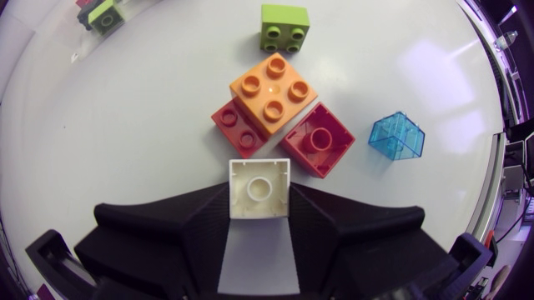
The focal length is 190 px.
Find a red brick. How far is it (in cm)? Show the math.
Pixel: (235, 128)
Endpoints: (220, 109), (256, 150)
Apparent span = √((256 − 220)² + (150 − 109)²) = 55 px
Real span ≈ 3.0 cm
Depth = focal length × real span ÷ apparent span = 190 × 3.0 ÷ 55 = 10.4 cm
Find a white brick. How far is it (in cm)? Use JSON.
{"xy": [259, 189], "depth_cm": 9.6}
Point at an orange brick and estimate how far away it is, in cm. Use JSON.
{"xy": [274, 90], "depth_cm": 8.7}
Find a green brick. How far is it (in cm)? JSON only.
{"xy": [284, 27], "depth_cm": 10.8}
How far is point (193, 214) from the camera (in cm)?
4.8
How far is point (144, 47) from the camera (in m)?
0.13
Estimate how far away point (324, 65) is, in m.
0.13
